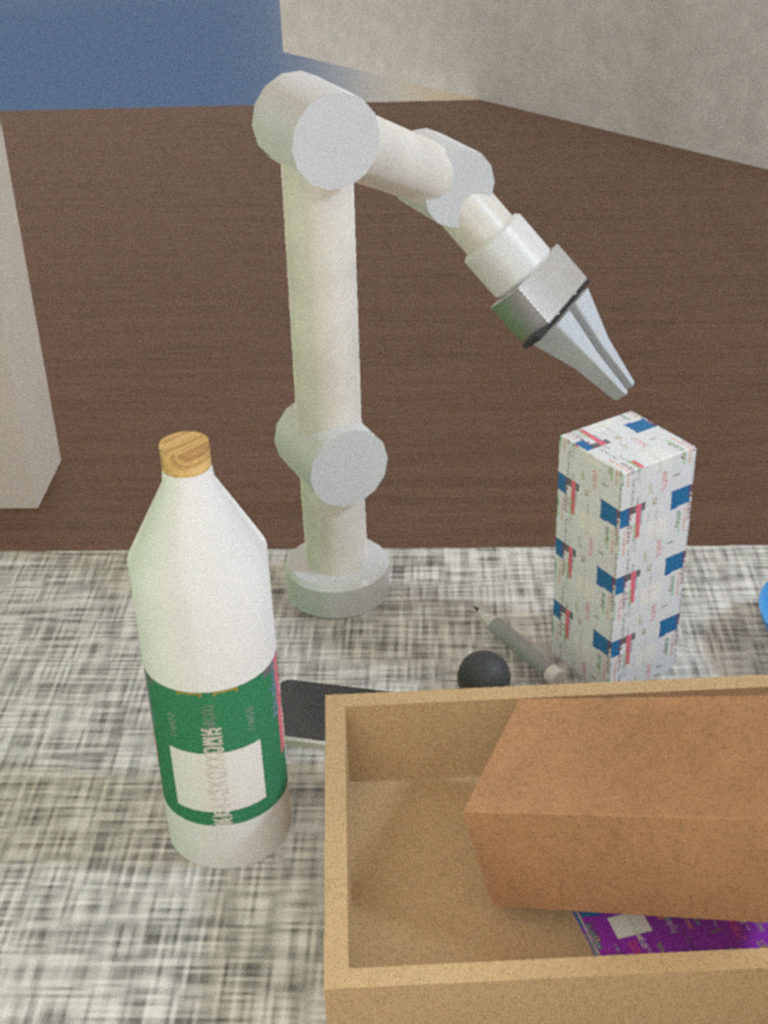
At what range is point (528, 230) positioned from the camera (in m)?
1.225

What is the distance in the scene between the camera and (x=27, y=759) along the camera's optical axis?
1.046 metres

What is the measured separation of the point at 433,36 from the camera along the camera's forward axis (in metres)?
5.229

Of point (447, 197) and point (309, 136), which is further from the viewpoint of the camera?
point (447, 197)

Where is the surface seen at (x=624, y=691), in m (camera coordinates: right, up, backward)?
(0.172, -0.129, -0.975)

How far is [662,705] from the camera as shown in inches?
35.65

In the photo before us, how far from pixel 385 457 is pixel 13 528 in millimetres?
1635

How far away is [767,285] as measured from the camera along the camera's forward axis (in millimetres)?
3512

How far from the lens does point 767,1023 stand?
0.789m

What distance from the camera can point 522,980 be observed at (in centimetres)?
76.2

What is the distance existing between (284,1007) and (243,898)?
9.6 cm

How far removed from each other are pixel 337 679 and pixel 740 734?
37.2 centimetres

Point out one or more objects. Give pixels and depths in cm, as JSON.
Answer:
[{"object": "marker", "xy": [523, 648], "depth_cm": 112.4}, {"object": "bottle", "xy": [210, 664], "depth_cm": 85.2}]

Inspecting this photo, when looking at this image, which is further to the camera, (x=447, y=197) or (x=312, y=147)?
(x=447, y=197)

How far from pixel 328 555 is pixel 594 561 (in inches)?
9.70

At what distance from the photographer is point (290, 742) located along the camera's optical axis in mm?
1047

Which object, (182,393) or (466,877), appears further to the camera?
(182,393)

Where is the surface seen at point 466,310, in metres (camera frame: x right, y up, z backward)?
(0.208, 0.509, -3.437)
